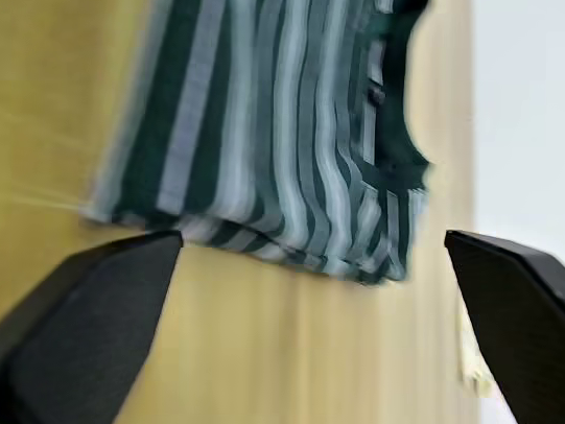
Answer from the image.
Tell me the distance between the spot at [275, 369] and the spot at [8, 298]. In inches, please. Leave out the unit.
5.0

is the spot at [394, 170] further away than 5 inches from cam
Yes.

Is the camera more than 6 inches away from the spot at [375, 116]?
Yes.

